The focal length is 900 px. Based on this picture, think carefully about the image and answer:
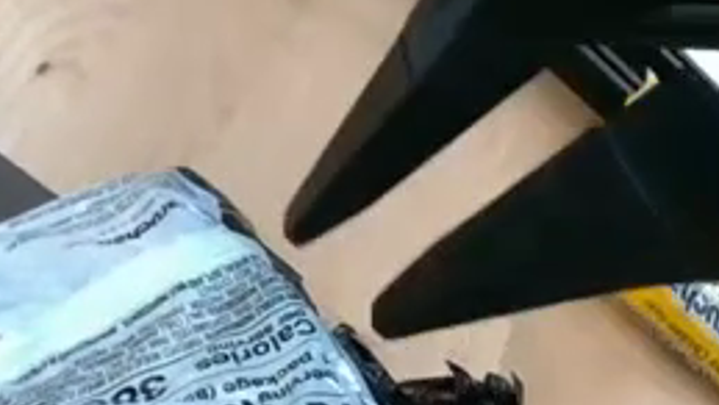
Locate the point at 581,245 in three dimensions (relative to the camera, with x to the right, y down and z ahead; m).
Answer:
(0.037, 0.007, 0.149)

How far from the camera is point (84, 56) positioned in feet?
1.02

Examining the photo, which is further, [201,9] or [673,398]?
[673,398]

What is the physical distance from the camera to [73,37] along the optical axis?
31.1cm

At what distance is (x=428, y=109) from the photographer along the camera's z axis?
0.455ft

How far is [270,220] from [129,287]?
0.20 metres

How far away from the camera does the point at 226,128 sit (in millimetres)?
331

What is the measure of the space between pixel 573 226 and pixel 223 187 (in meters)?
0.19

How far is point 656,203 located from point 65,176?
198 mm

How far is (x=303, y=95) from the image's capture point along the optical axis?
1.186 ft

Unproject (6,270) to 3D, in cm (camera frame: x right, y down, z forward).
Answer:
(-5.4, 1.1, 13.7)

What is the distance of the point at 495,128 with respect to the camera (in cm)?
42.2

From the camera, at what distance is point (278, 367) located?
0.355ft

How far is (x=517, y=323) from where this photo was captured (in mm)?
372

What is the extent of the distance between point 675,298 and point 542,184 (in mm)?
278

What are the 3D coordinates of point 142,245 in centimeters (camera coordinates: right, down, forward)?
(-3.2, 0.7, 13.2)

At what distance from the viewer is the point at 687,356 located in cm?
42.0

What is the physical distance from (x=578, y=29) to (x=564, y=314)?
28.2 centimetres

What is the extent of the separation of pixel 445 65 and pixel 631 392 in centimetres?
30.1
